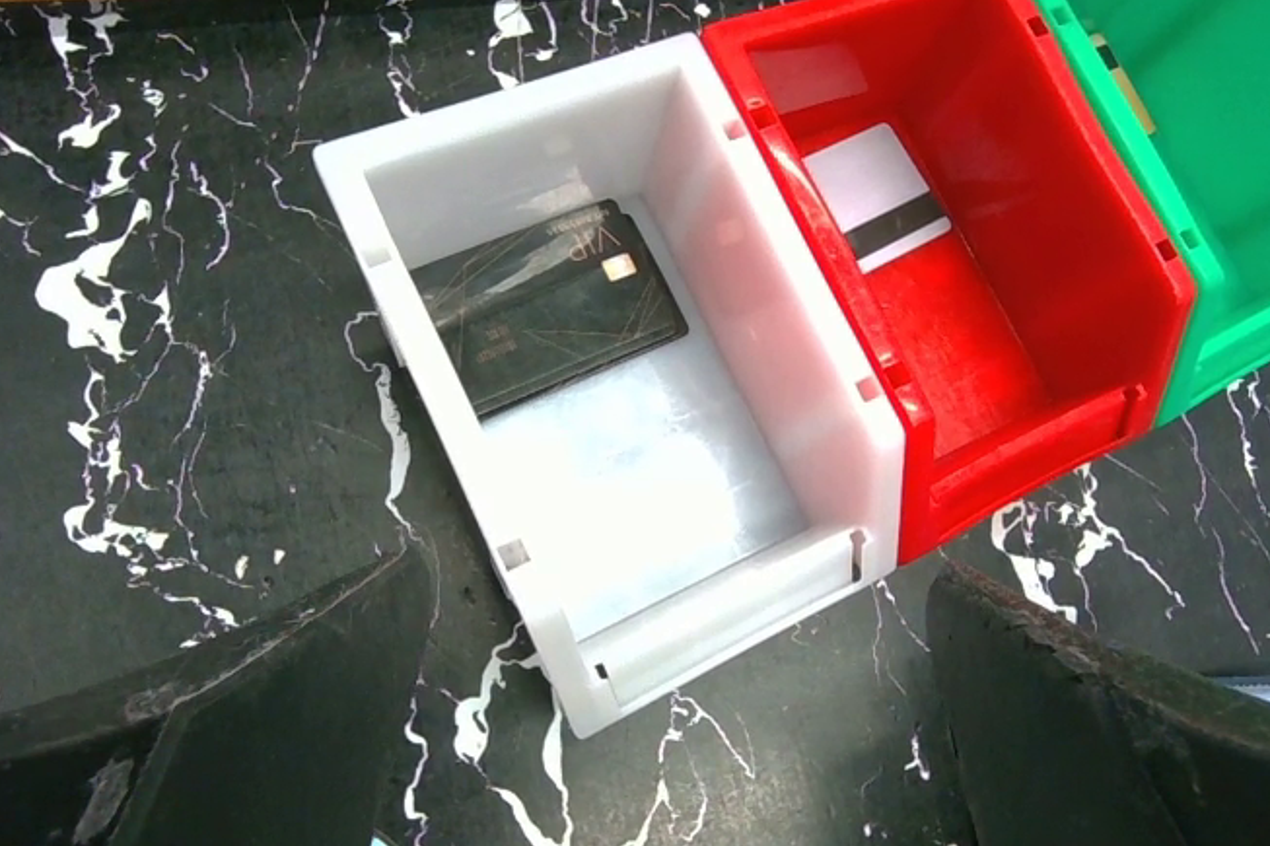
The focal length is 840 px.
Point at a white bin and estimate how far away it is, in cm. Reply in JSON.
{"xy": [679, 489], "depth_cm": 30.9}
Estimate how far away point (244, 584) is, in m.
0.273
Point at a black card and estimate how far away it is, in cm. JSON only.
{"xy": [547, 300], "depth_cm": 30.6}
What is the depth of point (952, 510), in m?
0.287
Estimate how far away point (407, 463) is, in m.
0.291
